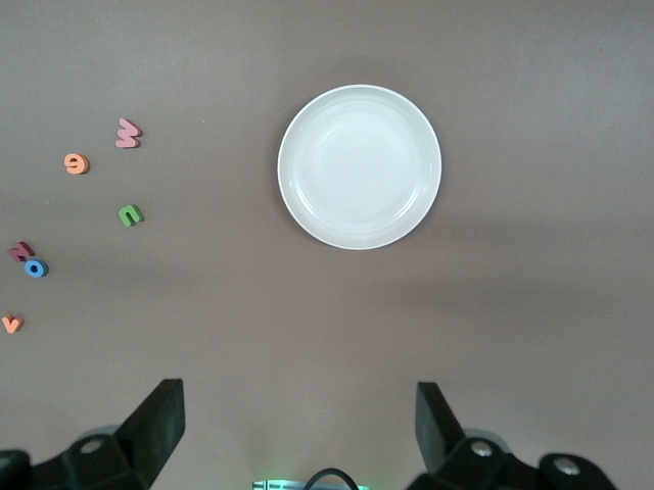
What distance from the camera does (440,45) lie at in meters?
0.46

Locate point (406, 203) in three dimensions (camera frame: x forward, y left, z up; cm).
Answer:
(50.3, -9.7, 5.5)

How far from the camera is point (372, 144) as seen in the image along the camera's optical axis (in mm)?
487

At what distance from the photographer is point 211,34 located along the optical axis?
0.46 m

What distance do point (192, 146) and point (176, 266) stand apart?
0.17 meters

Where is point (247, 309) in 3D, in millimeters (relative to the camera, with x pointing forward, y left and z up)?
(561, 116, -90)

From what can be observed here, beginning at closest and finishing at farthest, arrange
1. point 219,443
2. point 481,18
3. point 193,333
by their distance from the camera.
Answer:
point 481,18 < point 193,333 < point 219,443

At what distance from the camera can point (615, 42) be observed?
0.46 m

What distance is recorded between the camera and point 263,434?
62.3cm

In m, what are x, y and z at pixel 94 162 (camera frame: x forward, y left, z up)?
(0.505, 0.302, 0.108)

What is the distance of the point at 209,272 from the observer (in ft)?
1.79

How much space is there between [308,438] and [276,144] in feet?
1.48

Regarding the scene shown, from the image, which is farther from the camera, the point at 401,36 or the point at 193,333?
the point at 193,333

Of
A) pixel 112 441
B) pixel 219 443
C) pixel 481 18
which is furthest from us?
pixel 219 443

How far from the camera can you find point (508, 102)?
0.48m

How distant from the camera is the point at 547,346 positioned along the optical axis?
567 mm

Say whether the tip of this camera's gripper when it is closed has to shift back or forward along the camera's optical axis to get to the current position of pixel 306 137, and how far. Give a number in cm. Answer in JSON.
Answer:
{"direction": "forward", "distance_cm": 31.8}

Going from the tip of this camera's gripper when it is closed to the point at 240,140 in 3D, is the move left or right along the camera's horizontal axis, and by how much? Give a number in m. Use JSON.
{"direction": "left", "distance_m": 0.101}

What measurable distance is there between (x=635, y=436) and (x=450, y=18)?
2.189 ft

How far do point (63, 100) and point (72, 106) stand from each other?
0.45 inches

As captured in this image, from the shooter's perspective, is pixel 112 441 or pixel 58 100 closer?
pixel 112 441

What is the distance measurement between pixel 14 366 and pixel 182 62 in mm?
519

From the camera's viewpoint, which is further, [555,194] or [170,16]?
[555,194]

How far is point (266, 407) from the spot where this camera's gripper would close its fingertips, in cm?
49.1

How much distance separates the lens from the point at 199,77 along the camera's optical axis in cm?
47.3

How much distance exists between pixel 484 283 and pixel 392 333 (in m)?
0.14

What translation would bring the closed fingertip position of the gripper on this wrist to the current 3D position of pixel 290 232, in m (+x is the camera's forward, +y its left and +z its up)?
(0.363, 0.041, 0.079)
